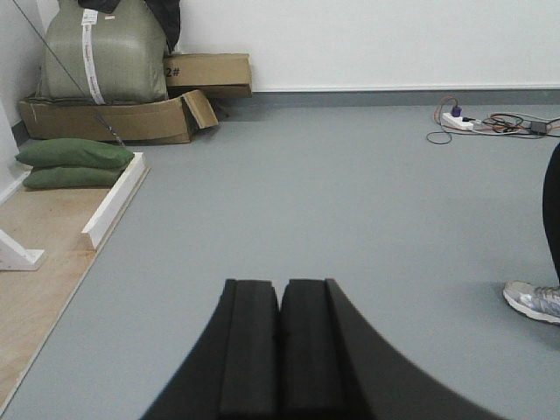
Q1. Is distance camera to the spot at pixel <400, 17> smaller than 6 feet? Yes or no?
A1. No.

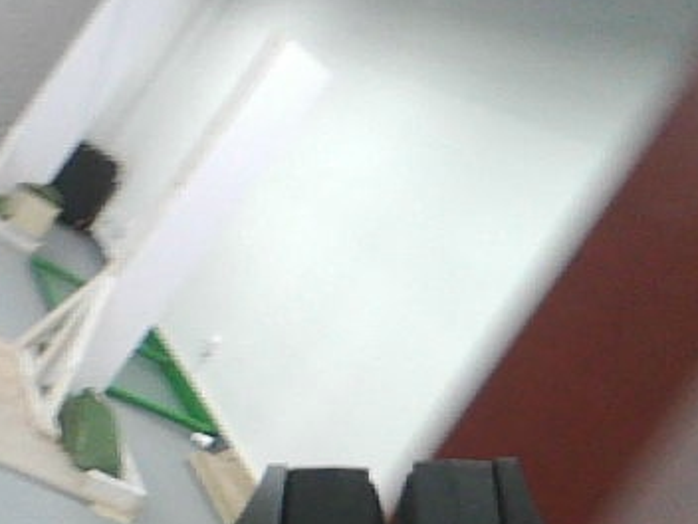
Q2. Is distance camera to the spot at pixel <443, 487> smaller than 0.66 feet? Yes or no?
A2. Yes.

